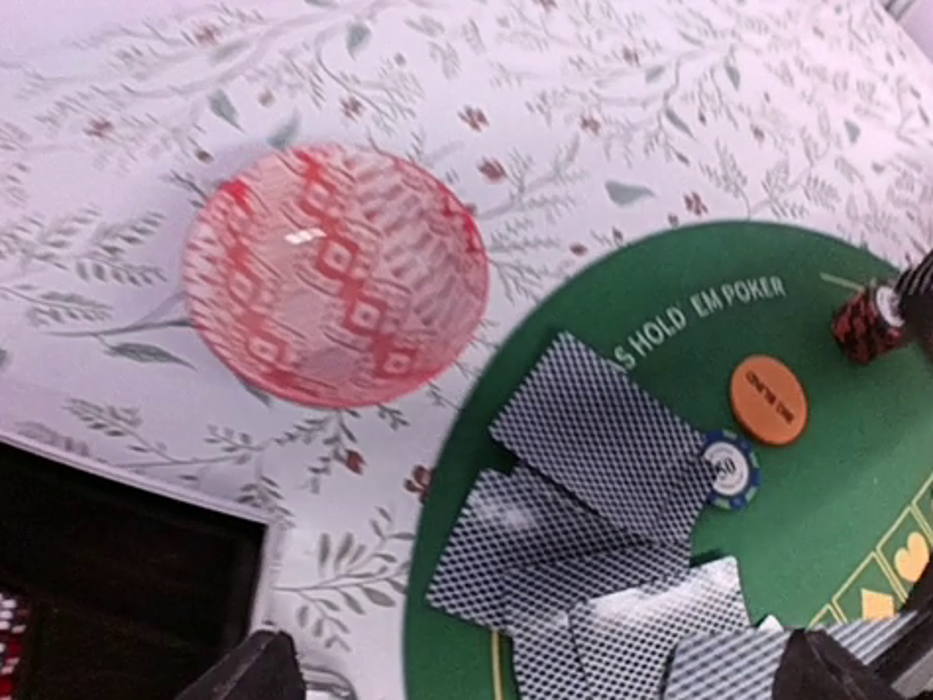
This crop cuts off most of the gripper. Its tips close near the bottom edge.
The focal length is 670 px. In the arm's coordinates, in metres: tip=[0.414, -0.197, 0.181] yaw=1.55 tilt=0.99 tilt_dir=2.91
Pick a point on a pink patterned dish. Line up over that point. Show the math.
Pink patterned dish: at (336, 264)
Spot straight below the gripper: (409, 671)
Offset right in the image ≈ -0.048 m
Offset up in the image ≈ 0.168 m
Image right, in the arm's axes = (cos(yaw), sin(yaw)) = (cos(1.55), sin(1.55)) = (0.021, 1.000)
Image up, in the arm's axes = (-sin(yaw), cos(yaw)) = (-1.000, 0.021)
Move = offset right × image right + offset up × image up = -0.048 × (0.021, 1.000) + 0.168 × (-1.000, 0.021) = (-0.169, -0.044) m
Target = tip + move = (0.414, -0.197) + (-0.169, -0.044) = (0.245, -0.241) m
Length of the move = √((-0.169)² + (-0.044)²) = 0.175 m
Lined up before the move (within 0.02 m)? 0.175 ≥ 0.02, so no
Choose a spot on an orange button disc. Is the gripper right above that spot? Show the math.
Orange button disc: at (768, 400)
Spot straight below the gripper: (409, 671)
Offset right in the image ≈ 0.177 m
Offset up in the image ≈ 0.135 m
Image right, in the arm's axes = (cos(yaw), sin(yaw)) = (cos(1.55), sin(1.55)) = (0.021, 1.000)
Image up, in the arm's axes = (-sin(yaw), cos(yaw)) = (-1.000, 0.021)
Move = offset right × image right + offset up × image up = 0.177 × (0.021, 1.000) + 0.135 × (-1.000, 0.021) = (-0.131, 0.180) m
Target = tip + move = (0.414, -0.197) + (-0.131, 0.180) = (0.283, -0.017) m
Length of the move = √((-0.131)² + 0.180²) = 0.223 m
Lined up (within 0.02 m)? 0.223 ≥ 0.02, so no
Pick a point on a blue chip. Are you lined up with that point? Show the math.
Blue chip: at (737, 478)
Spot straight below the gripper: (409, 671)
Offset right in the image ≈ 0.151 m
Offset up in the image ≈ 0.090 m
Image right, in the arm's axes = (cos(yaw), sin(yaw)) = (cos(1.55), sin(1.55)) = (0.021, 1.000)
Image up, in the arm's axes = (-sin(yaw), cos(yaw)) = (-1.000, 0.021)
Move = offset right × image right + offset up × image up = 0.151 × (0.021, 1.000) + 0.090 × (-1.000, 0.021) = (-0.087, 0.153) m
Target = tip + move = (0.414, -0.197) + (-0.087, 0.153) = (0.327, -0.044) m
Length of the move = √((-0.087)² + 0.153²) = 0.176 m
Lined up (within 0.02 m)? 0.176 ≥ 0.02, so no
